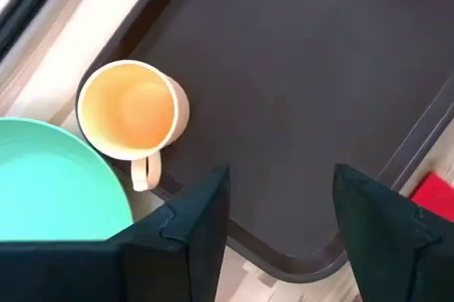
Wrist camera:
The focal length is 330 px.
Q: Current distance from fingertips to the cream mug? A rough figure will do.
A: 29 cm
